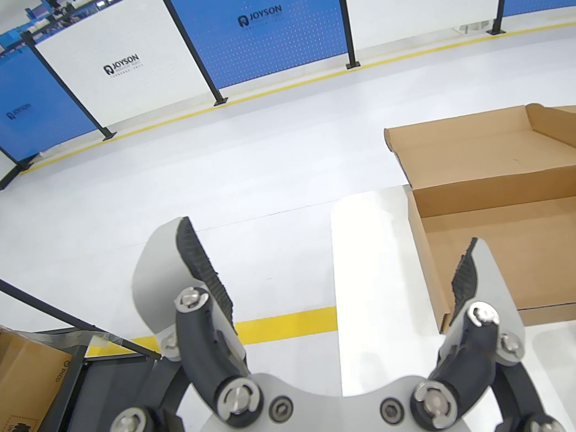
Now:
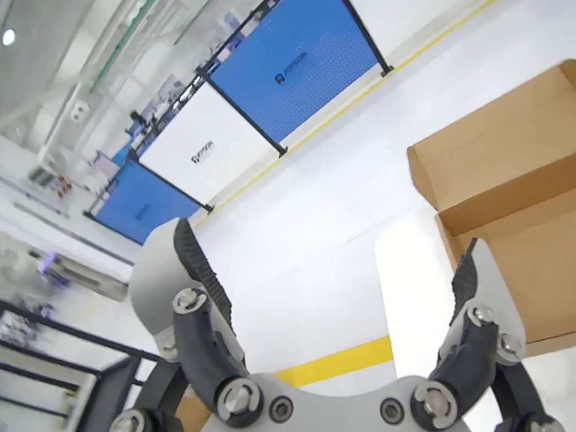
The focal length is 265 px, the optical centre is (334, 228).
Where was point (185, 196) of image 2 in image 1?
[81, 110]
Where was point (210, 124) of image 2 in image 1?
[142, 36]
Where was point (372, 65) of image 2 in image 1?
[341, 53]
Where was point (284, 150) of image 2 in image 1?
[223, 99]
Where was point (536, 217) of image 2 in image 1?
[487, 218]
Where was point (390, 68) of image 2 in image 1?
[356, 64]
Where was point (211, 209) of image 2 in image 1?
[110, 135]
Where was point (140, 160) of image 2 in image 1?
[37, 46]
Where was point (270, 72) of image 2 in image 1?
[234, 10]
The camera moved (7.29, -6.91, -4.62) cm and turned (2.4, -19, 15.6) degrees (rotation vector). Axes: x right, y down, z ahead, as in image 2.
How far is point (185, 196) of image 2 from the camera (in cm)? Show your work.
Same point in image 1: (81, 110)
Lens distortion: too large to triangulate
Depth ≈ 346.8 cm
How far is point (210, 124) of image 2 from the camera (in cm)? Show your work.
Same point in image 1: (142, 36)
Lens distortion: too large to triangulate
Depth ≈ 299.8 cm
